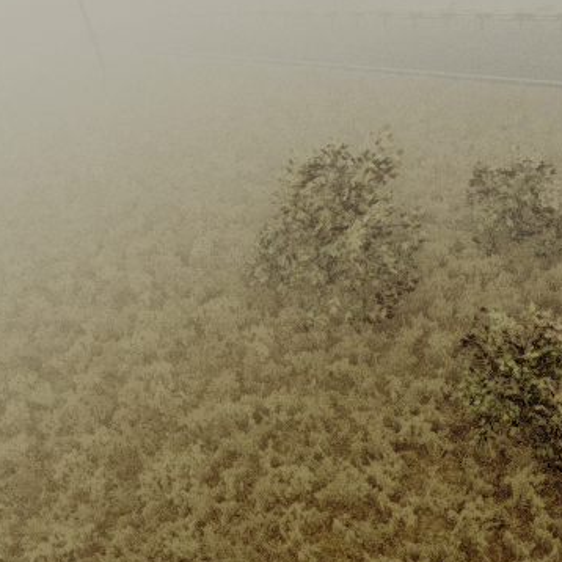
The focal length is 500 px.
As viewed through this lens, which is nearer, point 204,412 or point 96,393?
point 204,412

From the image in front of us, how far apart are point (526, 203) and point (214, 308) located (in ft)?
21.0

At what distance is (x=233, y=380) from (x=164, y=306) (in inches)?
129

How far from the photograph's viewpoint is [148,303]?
37.8 feet

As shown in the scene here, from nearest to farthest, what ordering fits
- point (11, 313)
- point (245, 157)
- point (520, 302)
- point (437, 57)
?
point (520, 302), point (11, 313), point (245, 157), point (437, 57)

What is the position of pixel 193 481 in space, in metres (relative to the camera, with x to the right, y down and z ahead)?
(-1.29, 2.99, 7.52)

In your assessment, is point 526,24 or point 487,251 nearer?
point 487,251

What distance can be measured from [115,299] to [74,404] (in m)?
3.23

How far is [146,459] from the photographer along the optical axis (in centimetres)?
814

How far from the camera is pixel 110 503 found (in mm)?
7819

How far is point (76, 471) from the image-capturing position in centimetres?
812

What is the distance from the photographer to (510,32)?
24.7m

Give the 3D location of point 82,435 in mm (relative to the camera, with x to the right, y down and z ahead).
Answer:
(-3157, 2474, 8099)

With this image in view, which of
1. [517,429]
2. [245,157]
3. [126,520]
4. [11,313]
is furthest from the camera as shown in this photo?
[245,157]

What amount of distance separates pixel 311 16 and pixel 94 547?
33.4 metres

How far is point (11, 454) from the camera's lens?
8176mm

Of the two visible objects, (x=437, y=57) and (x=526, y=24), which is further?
(x=526, y=24)

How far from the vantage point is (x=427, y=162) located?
583 inches

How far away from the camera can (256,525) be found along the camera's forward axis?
6789 millimetres

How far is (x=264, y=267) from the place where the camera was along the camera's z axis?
34.3 ft
